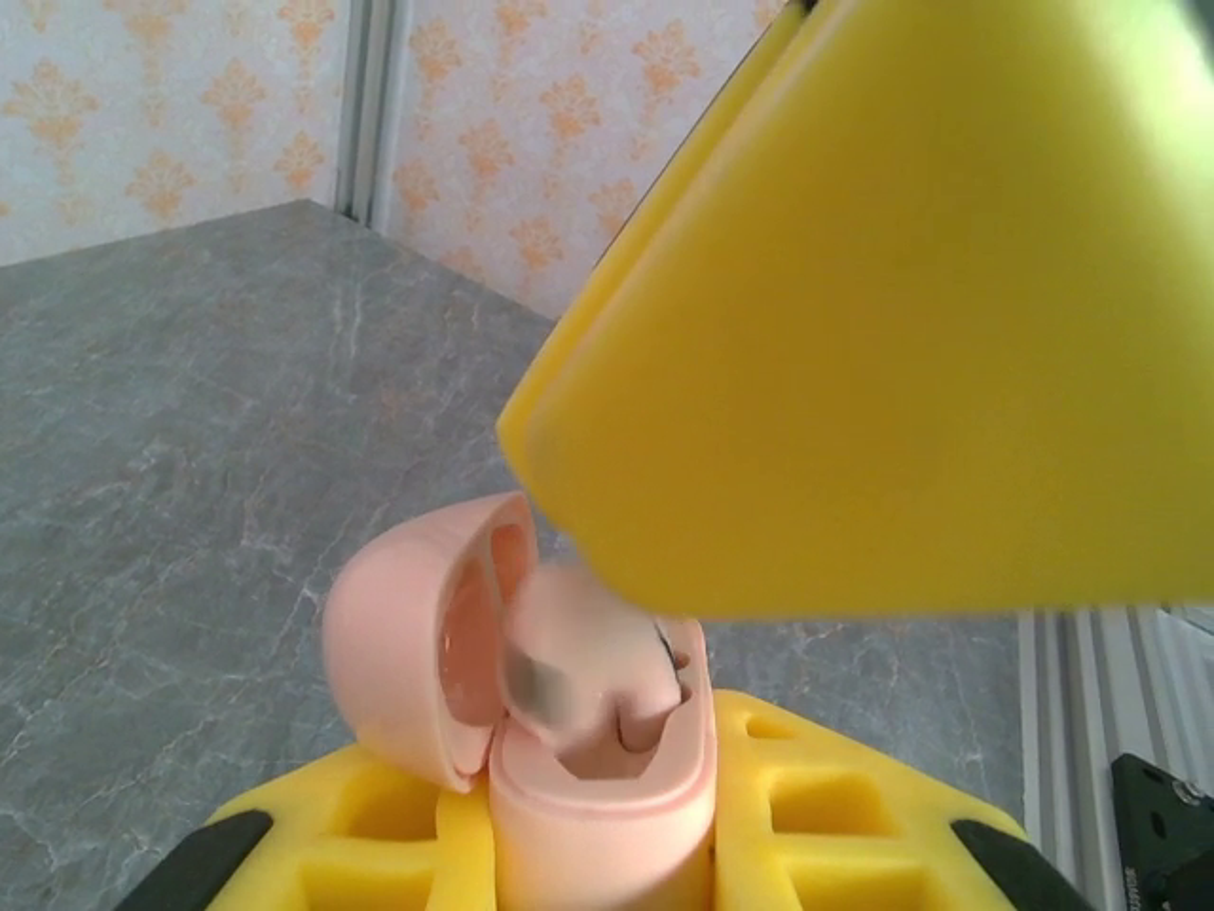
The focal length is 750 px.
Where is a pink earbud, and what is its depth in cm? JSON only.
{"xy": [592, 665], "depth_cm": 6.6}
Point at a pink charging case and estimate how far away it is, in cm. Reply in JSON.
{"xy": [588, 836], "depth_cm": 5.7}
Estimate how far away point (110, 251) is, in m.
0.55
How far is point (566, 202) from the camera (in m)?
0.67
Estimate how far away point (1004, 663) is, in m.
0.47
